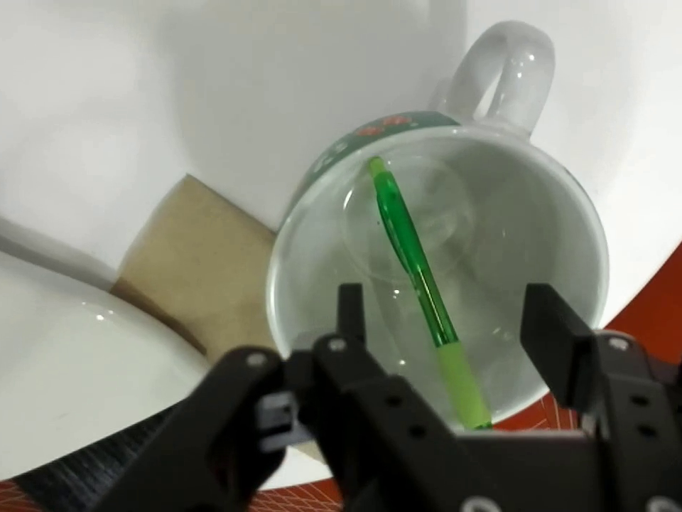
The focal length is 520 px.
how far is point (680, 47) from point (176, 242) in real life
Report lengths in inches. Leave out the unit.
9.9
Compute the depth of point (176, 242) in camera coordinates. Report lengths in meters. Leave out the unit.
0.255
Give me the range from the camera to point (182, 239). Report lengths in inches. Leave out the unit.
10.0
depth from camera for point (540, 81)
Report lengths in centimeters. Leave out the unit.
17.5
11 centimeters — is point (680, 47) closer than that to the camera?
no
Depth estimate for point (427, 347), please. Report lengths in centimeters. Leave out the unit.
23.8
